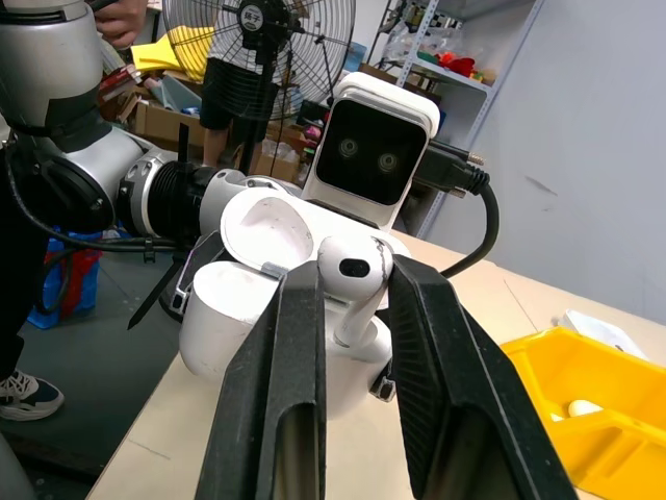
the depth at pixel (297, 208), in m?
0.148 m
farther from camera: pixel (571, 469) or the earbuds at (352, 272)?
pixel (571, 469)
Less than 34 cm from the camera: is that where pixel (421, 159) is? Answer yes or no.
yes
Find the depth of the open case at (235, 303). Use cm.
11.5 cm
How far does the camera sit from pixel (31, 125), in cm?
24.0 cm
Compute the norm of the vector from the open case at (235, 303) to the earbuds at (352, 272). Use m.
0.038 m
